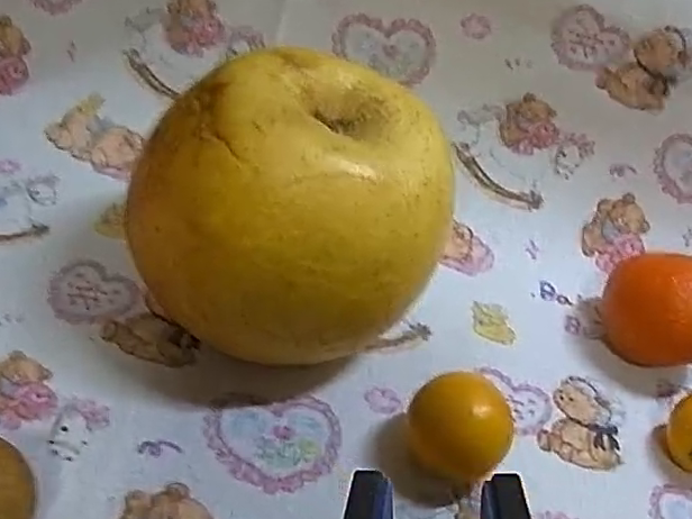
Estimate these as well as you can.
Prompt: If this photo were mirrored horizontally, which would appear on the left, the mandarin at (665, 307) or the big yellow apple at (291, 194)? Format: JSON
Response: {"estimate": "the mandarin"}

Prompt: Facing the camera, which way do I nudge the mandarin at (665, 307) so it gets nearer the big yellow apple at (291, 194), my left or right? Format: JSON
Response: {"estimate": "right"}

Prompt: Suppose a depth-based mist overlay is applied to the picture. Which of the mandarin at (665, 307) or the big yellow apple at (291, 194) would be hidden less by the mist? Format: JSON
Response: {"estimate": "the big yellow apple"}

